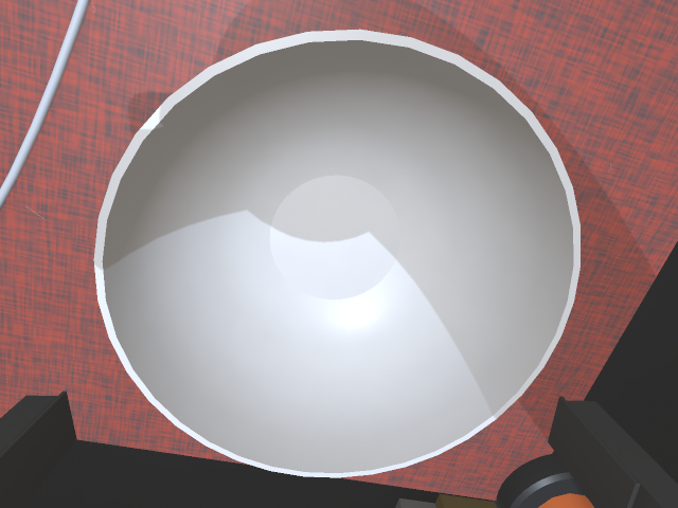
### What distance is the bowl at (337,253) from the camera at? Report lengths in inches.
9 in.

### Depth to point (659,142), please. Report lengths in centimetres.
22 cm.

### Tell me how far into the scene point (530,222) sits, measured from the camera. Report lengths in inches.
7 in.

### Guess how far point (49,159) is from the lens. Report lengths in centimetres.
21 cm.

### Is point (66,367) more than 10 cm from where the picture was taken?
Yes.

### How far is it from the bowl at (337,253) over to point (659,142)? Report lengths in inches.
8 in.

